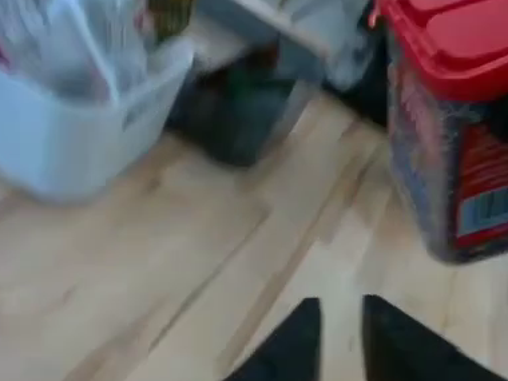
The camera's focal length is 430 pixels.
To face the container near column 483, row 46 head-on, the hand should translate 3cm to the right and 6cm up.
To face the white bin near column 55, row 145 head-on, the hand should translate 15cm to the left and 2cm up.
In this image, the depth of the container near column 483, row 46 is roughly 10cm.
